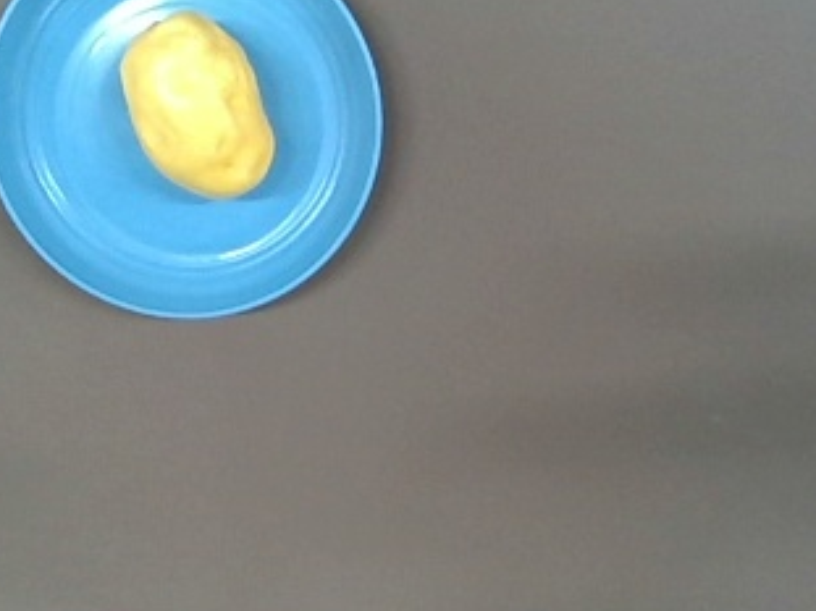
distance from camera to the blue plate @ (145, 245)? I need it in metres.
0.532 m

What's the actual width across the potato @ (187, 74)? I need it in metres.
0.062 m

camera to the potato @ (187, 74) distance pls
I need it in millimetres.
466 mm

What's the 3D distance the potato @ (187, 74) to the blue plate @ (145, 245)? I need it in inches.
4.1 in

